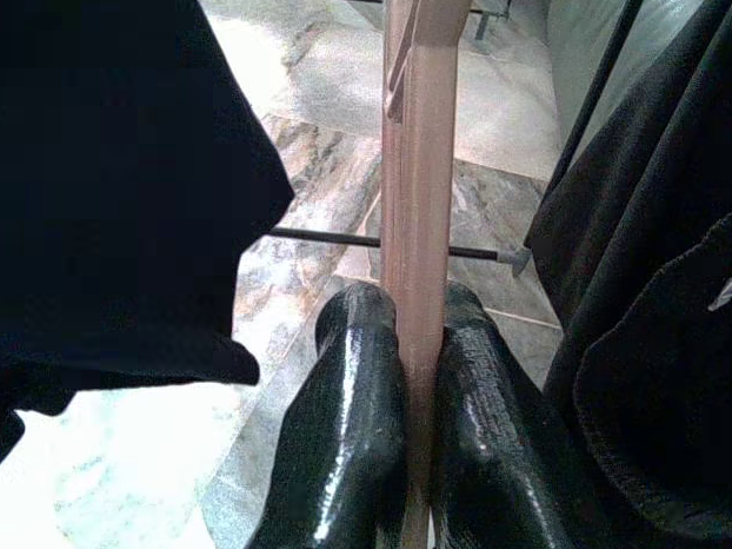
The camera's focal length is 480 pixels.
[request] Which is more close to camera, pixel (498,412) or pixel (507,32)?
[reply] pixel (498,412)
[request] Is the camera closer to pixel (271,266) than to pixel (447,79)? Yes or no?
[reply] no
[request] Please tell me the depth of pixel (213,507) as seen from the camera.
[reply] roughly 69.3 cm
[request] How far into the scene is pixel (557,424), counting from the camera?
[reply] roughly 6.3 cm
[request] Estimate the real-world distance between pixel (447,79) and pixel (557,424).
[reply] roughly 5.0 cm
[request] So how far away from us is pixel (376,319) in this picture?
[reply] roughly 7.7 cm
